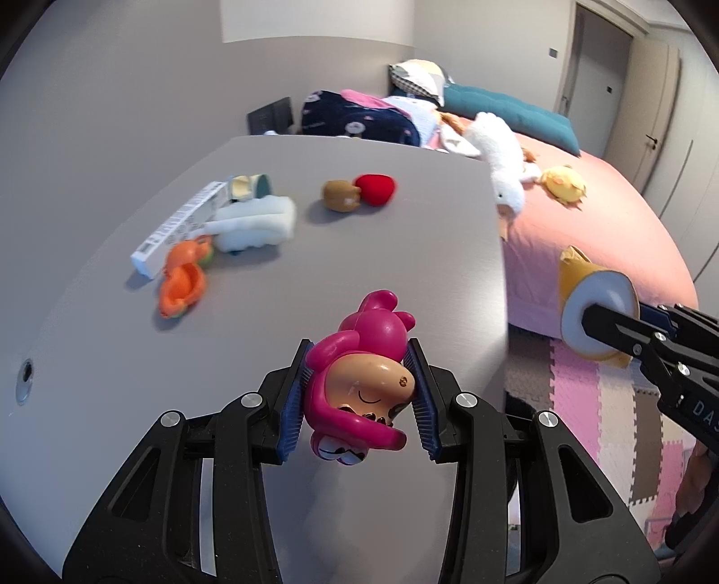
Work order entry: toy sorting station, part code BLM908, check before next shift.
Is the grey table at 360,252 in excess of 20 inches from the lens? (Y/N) N
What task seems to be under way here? Picking up or moving small objects
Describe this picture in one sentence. A black gripper holds a pink toy figure over a grey table with several small objects on it, with a bed covered in pink bedding in the background.
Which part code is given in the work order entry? The part code given is BLM908.
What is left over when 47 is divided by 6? A remainder of 5
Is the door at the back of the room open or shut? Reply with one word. Open
